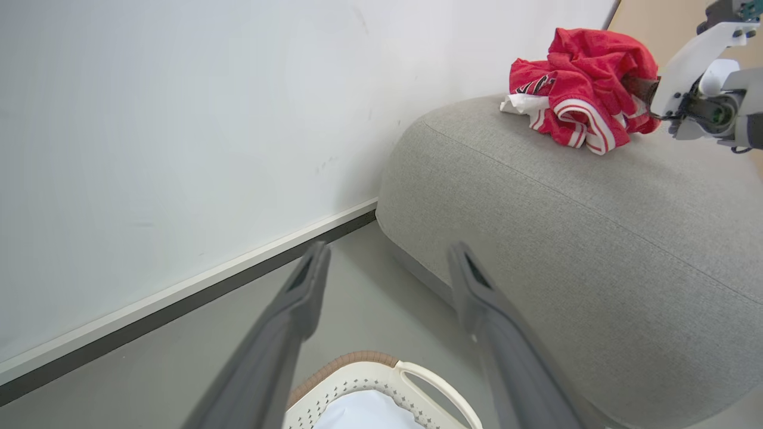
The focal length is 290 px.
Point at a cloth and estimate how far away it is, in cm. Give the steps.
Location: (568, 91)
Edges: (571, 146), (601, 30)
Size in pixels = √((601 - 571)² + (146 - 30)²) = 120 px
Actual size ≈ 15.3 cm
Distance from the camera = focal length · actual size / size in pixels = 290 · 15.3 / 120 = 37.0 cm
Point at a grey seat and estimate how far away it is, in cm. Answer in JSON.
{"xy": [621, 231], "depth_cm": 32.1}
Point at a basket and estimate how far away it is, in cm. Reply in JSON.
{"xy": [366, 370], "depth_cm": 34.8}
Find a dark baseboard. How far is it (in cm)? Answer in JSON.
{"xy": [168, 314], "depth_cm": 47.0}
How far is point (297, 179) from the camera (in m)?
0.521
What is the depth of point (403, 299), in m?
0.595
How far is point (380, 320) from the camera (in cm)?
54.9
